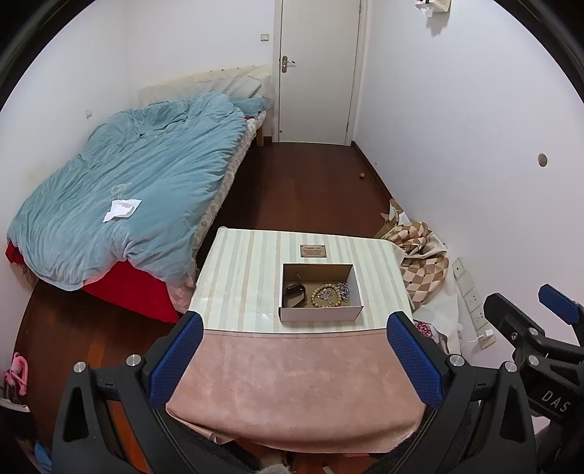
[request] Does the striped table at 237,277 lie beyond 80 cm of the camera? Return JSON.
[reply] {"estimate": false}
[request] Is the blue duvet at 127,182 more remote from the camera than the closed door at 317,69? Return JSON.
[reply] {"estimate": false}
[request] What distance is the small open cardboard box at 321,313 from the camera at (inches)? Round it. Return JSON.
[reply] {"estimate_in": 18}
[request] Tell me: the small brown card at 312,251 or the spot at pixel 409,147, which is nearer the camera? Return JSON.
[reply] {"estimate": "small brown card at 312,251"}
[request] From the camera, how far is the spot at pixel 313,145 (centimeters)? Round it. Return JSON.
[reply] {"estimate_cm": 240}
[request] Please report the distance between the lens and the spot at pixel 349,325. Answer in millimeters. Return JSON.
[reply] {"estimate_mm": 496}
